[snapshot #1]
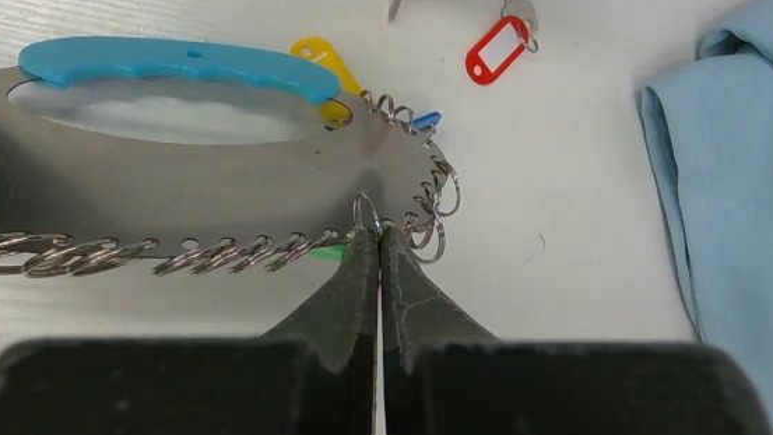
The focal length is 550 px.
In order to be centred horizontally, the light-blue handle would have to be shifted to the right.
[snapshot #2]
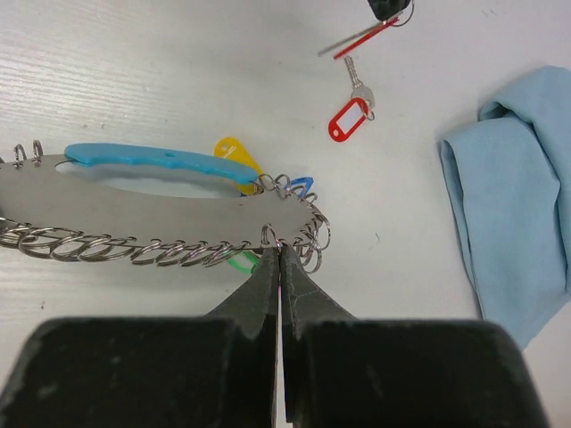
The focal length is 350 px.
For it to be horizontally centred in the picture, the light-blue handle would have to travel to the right.
